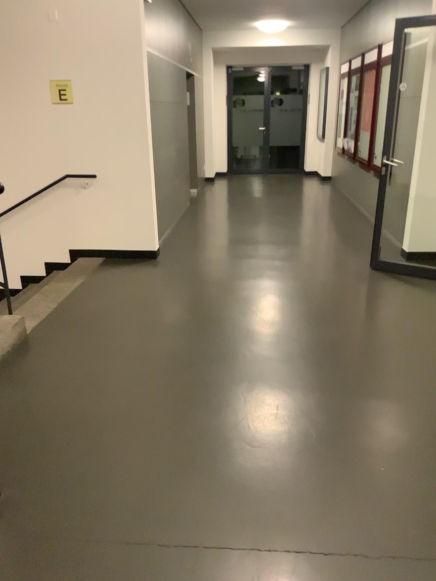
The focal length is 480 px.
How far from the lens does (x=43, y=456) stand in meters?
2.20

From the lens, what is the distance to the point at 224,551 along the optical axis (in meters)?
1.72

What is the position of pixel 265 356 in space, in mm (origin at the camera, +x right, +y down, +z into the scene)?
(312, 463, 3078)

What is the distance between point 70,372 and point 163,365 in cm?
56

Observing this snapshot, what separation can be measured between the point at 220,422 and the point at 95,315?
166 cm

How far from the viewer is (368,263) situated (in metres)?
4.82

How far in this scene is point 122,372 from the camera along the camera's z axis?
2.91m

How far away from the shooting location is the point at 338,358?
9.95 ft

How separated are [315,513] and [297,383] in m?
0.95

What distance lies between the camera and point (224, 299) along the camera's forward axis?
13.1 ft

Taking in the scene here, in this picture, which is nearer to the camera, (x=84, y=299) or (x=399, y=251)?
(x=84, y=299)

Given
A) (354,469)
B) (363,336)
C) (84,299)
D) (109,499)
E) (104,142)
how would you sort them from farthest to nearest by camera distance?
(104,142) > (84,299) > (363,336) > (354,469) > (109,499)

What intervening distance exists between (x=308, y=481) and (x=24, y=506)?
3.82ft

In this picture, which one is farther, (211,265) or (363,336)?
(211,265)

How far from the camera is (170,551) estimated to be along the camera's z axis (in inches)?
67.7

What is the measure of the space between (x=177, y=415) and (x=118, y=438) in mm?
329

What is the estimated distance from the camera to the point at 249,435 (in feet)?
7.62

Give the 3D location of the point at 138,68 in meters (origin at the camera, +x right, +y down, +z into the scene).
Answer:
(-0.75, -2.06, 4.58)

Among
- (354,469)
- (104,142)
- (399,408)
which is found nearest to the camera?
(354,469)

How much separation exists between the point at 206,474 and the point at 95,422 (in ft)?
2.25

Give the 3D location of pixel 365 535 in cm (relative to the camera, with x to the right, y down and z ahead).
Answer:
(55, 93, 178)

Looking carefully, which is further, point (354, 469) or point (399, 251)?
point (399, 251)

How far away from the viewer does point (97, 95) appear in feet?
15.9
